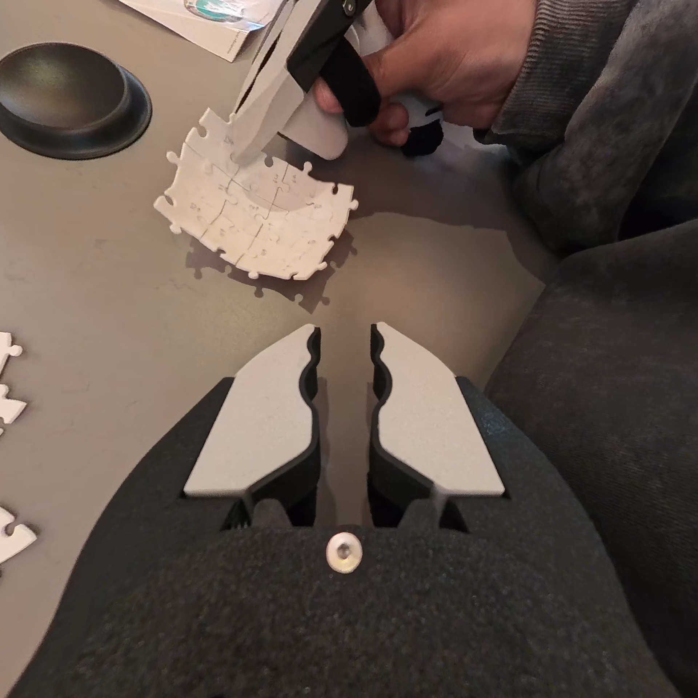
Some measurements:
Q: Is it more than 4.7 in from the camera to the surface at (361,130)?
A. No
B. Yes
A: B. Yes
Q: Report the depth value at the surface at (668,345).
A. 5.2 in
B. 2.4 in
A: A. 5.2 in
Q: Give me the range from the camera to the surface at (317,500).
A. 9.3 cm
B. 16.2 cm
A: B. 16.2 cm
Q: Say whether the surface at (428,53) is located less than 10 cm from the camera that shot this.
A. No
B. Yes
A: A. No
